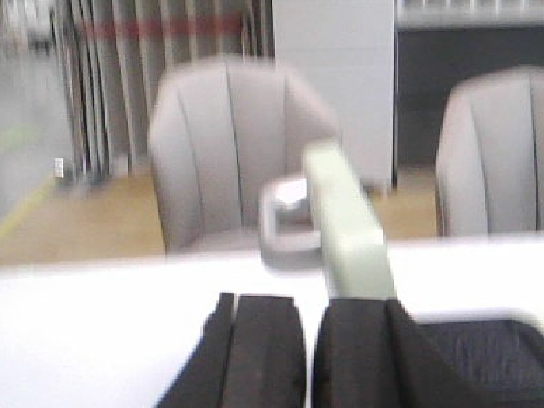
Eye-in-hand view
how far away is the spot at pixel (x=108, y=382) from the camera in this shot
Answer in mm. 685 millimeters.
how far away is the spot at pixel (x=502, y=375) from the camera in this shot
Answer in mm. 553 millimeters.
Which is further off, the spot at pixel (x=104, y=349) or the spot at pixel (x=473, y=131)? The spot at pixel (x=473, y=131).
